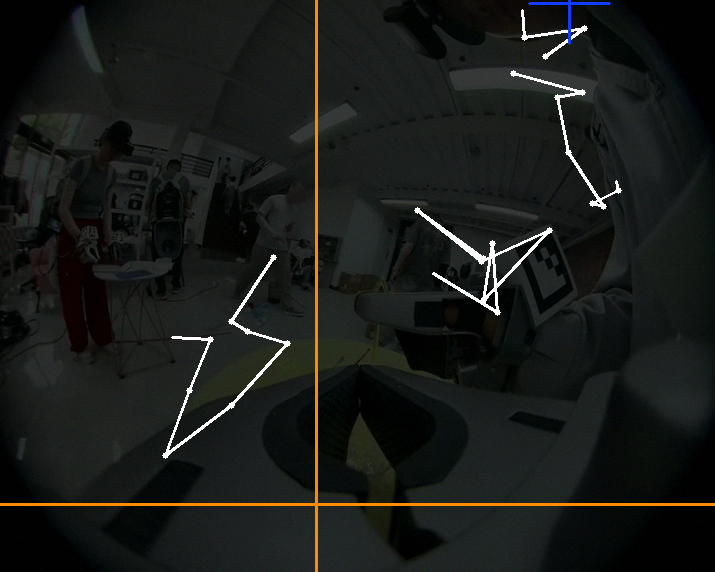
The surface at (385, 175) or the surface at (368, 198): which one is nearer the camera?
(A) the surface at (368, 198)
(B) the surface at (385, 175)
(B) the surface at (385, 175)
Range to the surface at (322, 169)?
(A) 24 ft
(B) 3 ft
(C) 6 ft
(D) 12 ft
(D) 12 ft
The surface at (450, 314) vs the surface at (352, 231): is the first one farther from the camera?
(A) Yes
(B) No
(B) No
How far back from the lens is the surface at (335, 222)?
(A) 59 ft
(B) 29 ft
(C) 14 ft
(C) 14 ft
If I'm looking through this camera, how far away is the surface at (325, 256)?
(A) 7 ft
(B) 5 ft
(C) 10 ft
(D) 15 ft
(D) 15 ft
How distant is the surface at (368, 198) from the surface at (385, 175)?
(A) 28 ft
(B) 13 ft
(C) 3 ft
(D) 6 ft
(C) 3 ft
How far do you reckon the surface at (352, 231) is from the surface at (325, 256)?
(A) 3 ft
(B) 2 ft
(A) 3 ft
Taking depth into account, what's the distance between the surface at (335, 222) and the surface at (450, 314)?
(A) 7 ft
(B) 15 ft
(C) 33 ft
(B) 15 ft
